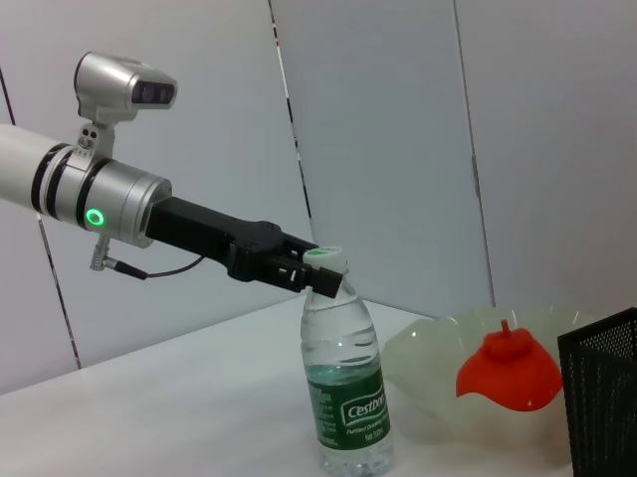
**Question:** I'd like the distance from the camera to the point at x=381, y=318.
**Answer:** Around 85.4 centimetres.

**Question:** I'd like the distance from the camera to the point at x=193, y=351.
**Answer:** Around 86.4 centimetres.

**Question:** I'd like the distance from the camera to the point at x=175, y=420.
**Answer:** Around 64.8 centimetres.

